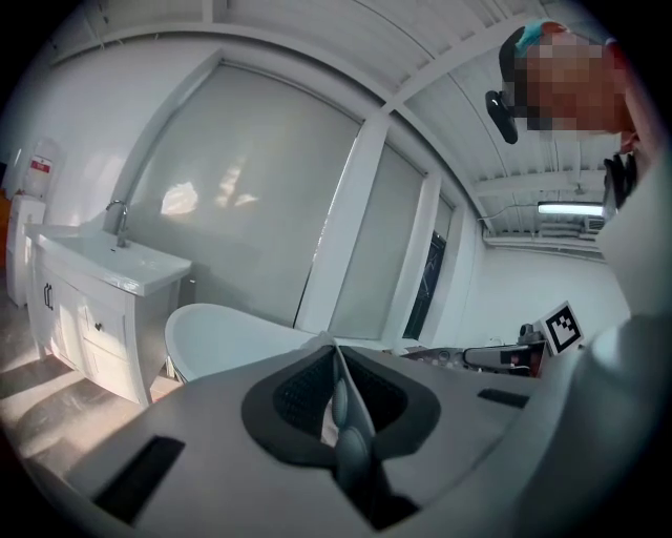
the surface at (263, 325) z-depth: 36.8 inches
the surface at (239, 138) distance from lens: 34.1 inches
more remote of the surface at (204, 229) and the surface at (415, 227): The surface at (415, 227)
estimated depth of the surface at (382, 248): 62.3 inches
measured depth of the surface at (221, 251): 37.3 inches
